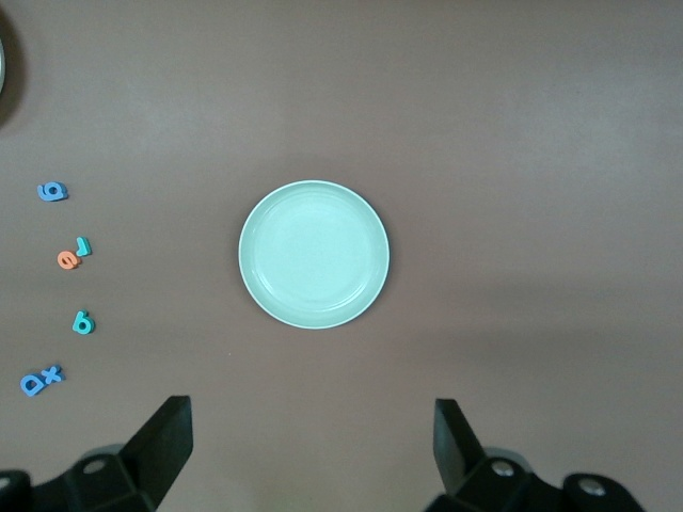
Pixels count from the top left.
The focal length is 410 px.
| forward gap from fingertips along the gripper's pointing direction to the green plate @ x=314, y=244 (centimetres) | 41 |
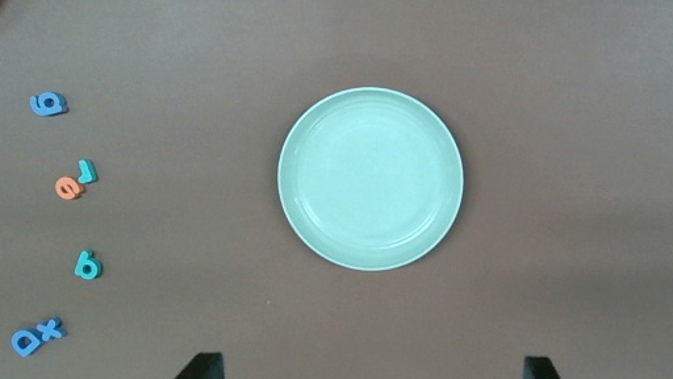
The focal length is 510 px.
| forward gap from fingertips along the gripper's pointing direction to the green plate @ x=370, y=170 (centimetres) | 41 |
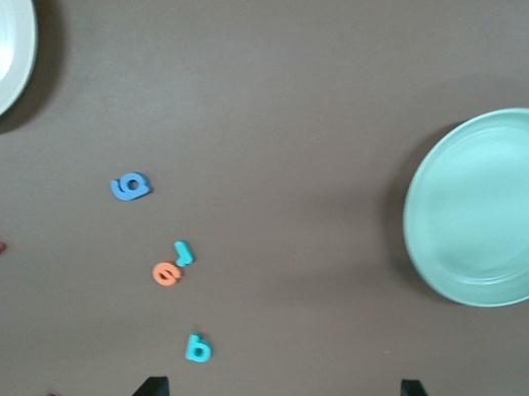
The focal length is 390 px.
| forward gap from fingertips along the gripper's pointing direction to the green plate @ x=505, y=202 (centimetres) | 25 |
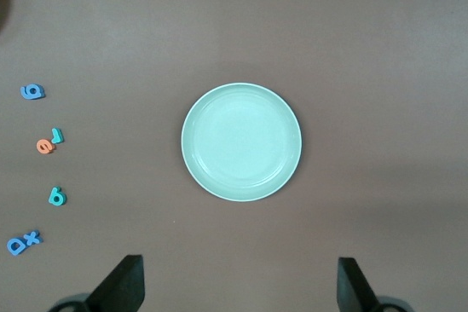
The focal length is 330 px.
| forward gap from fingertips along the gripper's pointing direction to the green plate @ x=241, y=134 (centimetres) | 41 |
